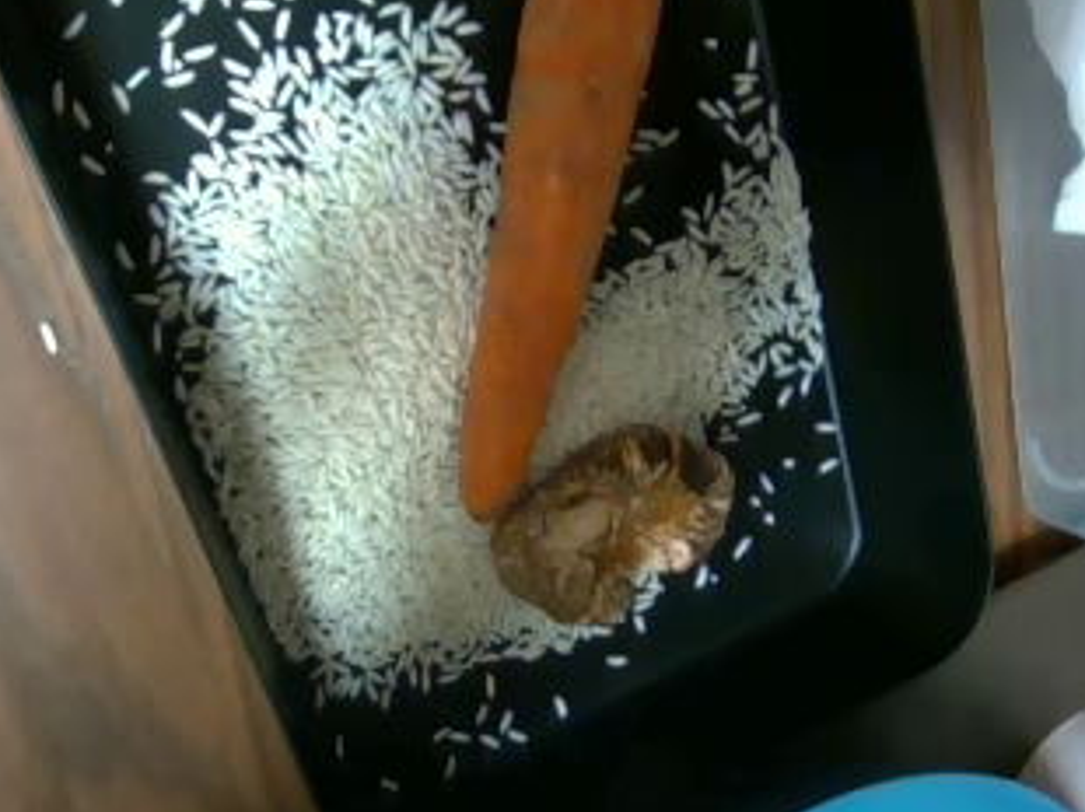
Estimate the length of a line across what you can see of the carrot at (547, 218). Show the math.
Actual size ≈ 2.3 cm
Edge pixels: (501, 211), (604, 228)
Apparent size = √((604 − 501)² + (228 − 211)²) = 104 px
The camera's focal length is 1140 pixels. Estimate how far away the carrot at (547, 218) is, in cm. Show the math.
Distance = focal length × actual size ÷ apparent size = 1140 × 2.3 ÷ 104 = 25.2 cm
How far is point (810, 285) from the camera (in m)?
0.299
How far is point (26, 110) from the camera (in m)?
0.226
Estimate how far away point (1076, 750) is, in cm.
37.2
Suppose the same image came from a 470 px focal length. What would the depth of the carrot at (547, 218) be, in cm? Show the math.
Distance = focal length × actual size ÷ apparent size = 470 × 2.3 ÷ 104 = 10.4 cm
